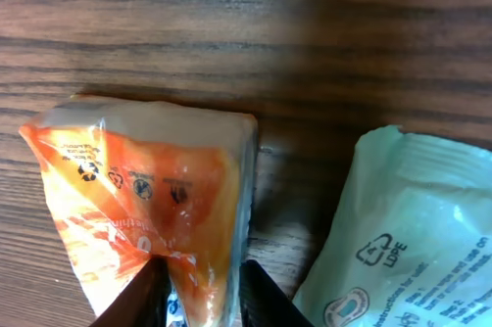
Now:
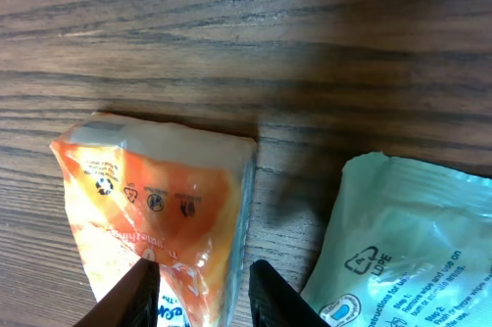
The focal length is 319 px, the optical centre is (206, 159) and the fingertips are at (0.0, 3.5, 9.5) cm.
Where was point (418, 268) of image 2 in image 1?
[436, 258]
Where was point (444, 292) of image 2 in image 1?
[465, 283]
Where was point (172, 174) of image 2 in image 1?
[158, 157]
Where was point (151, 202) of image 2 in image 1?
[138, 188]
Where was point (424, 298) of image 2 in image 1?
[441, 290]
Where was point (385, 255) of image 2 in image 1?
[400, 243]
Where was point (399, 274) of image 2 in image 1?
[414, 265]
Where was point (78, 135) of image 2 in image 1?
[53, 118]
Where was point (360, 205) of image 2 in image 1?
[373, 187]
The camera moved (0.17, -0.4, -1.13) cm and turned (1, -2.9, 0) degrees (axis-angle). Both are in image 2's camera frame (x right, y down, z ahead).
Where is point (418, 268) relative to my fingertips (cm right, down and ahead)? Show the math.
Same point in image 1: (436, 258)
Lens distortion: small
Corrected for the turn = (436, 258) rotated by (-1, 2.9, 0) degrees = (463, 268)
Disparity in x = 463 - 418 = 45 px
Pixels from centre = 463 - 206 = 257 px
Depth = (focal length * move right - pixels from centre * move ahead) / disparity = (319 * 0.17 - 257 * (-1.13)) / 45 = (54.23 - (-290.41)) / 45 = 344.64 / 45 = 7.7 cm
Right of the camera = (x - centre x) * depth / focal length = (418 - 206) * 7.7 / 319 = 5.1 cm
Down from the camera = (y - centre y) * depth / focal length = (268 - 159) * 7.7 / 319 = 2.6 cm
Offset = (right, down, depth) - fingertips = (5.1, 2.6, 7.7) - (0.0, 3.5, 9.5) = (5.1, -0.9, -1.8) cm
Would the fingertips close on that exact spot? no
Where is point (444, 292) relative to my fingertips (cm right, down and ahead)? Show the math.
Same point in image 1: (465, 283)
Lens distortion: small
Corrected for the turn = (465, 283) rotated by (-1, 2.9, 0) degrees = (495, 295)
Disparity in x = 495 - 444 = 51 px
Pixels from centre = 495 - 206 = 289 px
Depth = (focal length * move right - pixels from centre * move ahead) / disparity = (319 * 0.17 - 289 * (-1.13)) / 51 = (54.23 - (-326.57)) / 51 = 380.8 / 51 = 7.5 cm
Right of the camera = (x - centre x) * depth / focal length = (444 - 206) * 7.5 / 319 = 5.6 cm
Down from the camera = (y - centre y) * depth / focal length = (292 - 159) * 7.5 / 319 = 3.1 cm
Offset = (right, down, depth) - fingertips = (5.6, 3.1, 7.5) - (0.0, 3.5, 9.5) = (5.6, -0.4, -2.0) cm
Would the fingertips close on that exact spot? no
